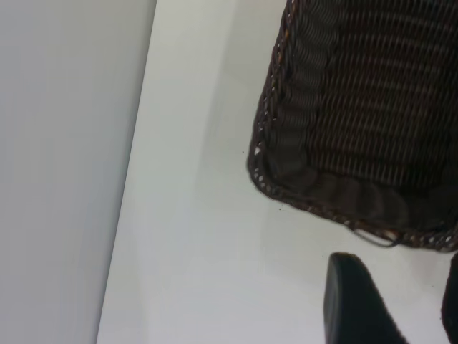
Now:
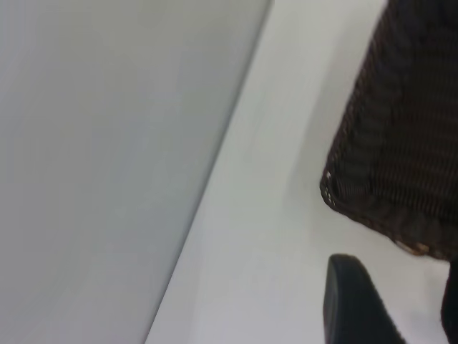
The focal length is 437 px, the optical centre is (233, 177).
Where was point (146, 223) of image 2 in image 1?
[67, 231]
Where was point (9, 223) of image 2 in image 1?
out of view
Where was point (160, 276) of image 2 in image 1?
[99, 280]
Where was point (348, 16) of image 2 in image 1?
out of view
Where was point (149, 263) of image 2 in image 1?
[82, 271]
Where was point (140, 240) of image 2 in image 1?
[64, 251]
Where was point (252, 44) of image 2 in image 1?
out of view
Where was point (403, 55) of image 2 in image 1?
out of view
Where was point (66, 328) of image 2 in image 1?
out of view
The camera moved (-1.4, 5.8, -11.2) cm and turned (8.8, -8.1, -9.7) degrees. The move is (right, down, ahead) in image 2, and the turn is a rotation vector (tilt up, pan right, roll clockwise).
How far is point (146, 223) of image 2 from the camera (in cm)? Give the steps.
Same point in image 1: (67, 231)
Lens distortion: small
With the camera's turn undone = (67, 231) rotated by (-8.8, 8.1, 9.7) degrees = (119, 273)
Disparity in y = 273 - 223 = 50 px
Pixels from centre = 273 - 177 = 96 px
Depth = (focal length × move down - pixels from centre × move ahead) / disparity = (437 × 5.8 - 96 × (-11.2)) / 50 = (2534.6 - (-1075.2)) / 50 = 3609.8 / 50 = 72.2 cm
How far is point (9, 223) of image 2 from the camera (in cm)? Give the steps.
Same point in image 1: out of view, so can't triangulate
Depth by eye ≈ 51.6 cm
